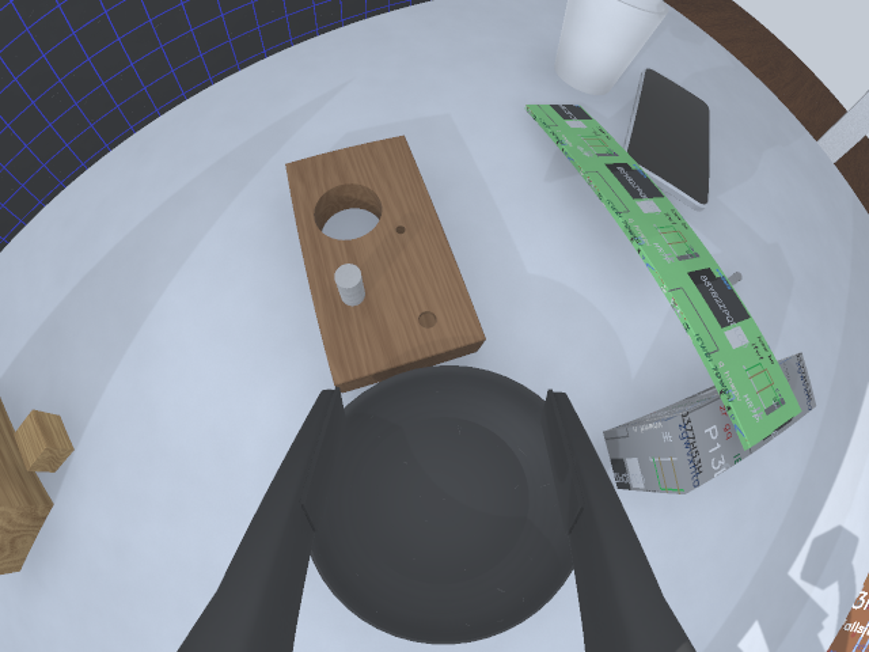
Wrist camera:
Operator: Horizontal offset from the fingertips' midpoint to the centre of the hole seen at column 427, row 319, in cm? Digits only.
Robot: 4
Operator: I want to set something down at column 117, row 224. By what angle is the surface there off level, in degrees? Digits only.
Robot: 0
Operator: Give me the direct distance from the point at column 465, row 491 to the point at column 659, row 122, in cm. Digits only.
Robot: 29
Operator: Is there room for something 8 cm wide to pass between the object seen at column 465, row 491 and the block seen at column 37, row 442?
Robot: Yes.
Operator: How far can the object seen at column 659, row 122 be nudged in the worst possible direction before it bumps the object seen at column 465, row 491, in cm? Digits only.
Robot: 18
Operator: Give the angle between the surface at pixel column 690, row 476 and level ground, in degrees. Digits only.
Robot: 0
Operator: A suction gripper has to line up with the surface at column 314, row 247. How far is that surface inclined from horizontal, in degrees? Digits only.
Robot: 0
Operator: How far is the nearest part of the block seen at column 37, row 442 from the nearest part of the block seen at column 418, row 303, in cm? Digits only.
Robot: 16
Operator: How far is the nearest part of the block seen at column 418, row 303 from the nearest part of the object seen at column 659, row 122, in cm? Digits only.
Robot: 14
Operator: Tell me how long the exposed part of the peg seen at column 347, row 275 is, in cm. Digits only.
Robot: 2
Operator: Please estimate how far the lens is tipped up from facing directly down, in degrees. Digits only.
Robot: 19
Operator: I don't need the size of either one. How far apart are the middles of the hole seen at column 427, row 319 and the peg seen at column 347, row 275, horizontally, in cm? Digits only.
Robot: 3
